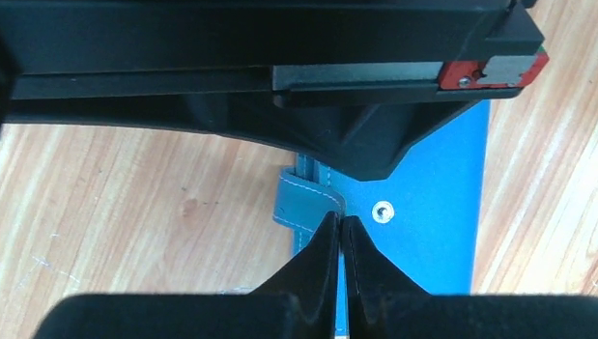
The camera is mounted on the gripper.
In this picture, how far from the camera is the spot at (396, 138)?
13.1cm
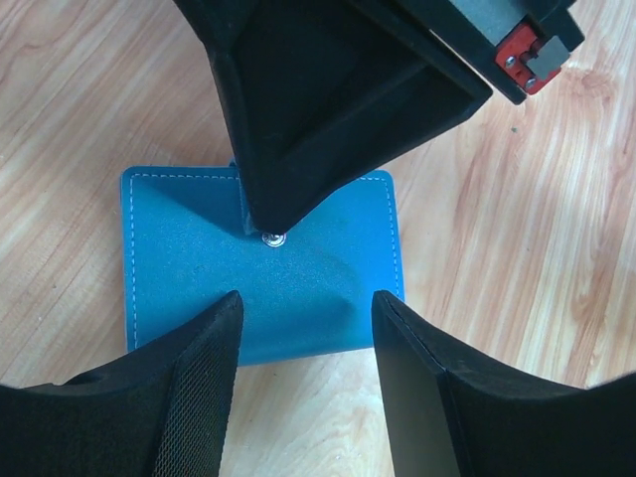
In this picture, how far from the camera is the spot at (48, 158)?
15.7cm
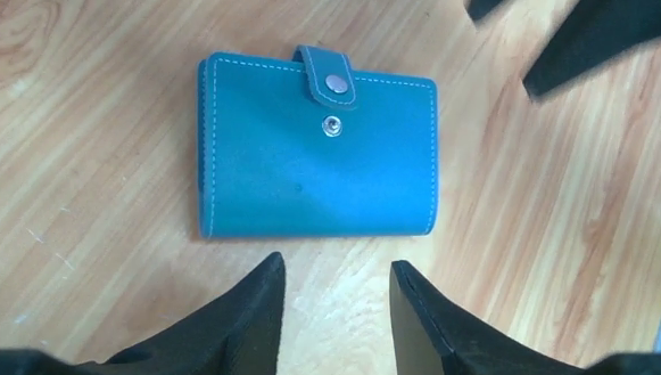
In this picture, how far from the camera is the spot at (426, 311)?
9.9cm
